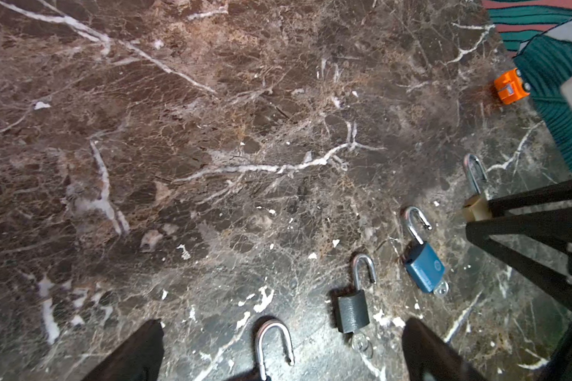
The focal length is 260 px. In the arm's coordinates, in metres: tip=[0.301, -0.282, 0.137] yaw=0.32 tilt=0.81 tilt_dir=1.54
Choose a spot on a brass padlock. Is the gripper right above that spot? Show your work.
Brass padlock: at (476, 209)
Where the gripper would land: (224, 296)
Gap right in the picture: about 0.187 m
Gap up in the picture: about 0.062 m
Picture right, in the arm's axes = (cos(yaw), sin(yaw)) = (cos(0.32), sin(0.32)) = (0.949, 0.315)
Picture up, in the arm's axes = (-sin(yaw), cos(yaw)) = (-0.315, 0.949)
Move = gap right * picture right + gap up * picture up = 0.187 * (0.949, 0.315) + 0.062 * (-0.315, 0.949) = (0.158, 0.118) m
Goal = tip + move = (0.301, -0.282) + (0.158, 0.118) = (0.459, -0.164) m
Length of the move = sqrt(0.158^2 + 0.118^2) = 0.197 m
Lined up (within 0.02 m)? 0.197 >= 0.02, so no
